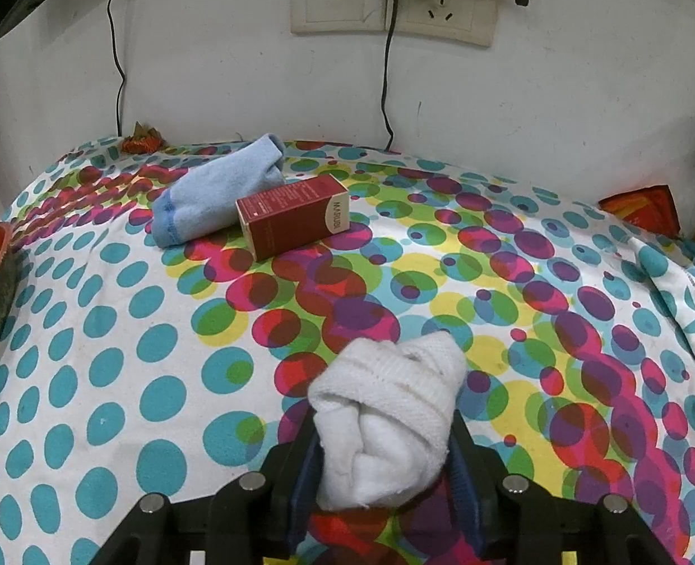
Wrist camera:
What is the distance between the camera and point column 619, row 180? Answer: 9.2 inches or so.
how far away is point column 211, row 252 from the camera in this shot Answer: About 8.1 inches.
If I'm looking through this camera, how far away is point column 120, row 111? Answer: Around 14.3 inches.
